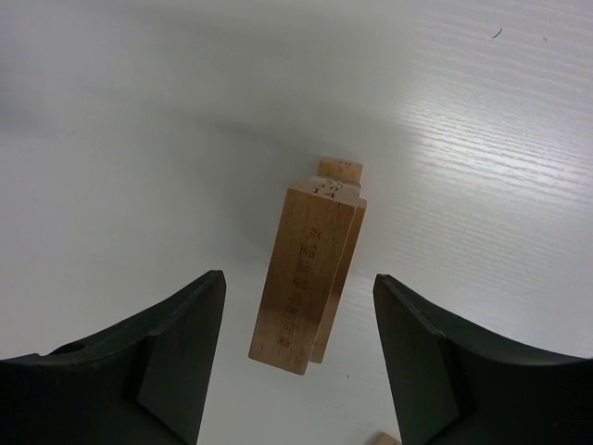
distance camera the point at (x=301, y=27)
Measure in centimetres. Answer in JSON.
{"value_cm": 19.8}

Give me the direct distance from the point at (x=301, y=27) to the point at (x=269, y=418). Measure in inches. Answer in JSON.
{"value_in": 10.9}

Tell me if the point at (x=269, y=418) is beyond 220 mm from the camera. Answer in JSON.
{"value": true}

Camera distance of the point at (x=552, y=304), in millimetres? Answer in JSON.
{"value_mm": 221}

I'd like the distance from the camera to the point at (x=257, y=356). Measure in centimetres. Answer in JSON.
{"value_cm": 14.8}

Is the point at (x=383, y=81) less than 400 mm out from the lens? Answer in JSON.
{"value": true}

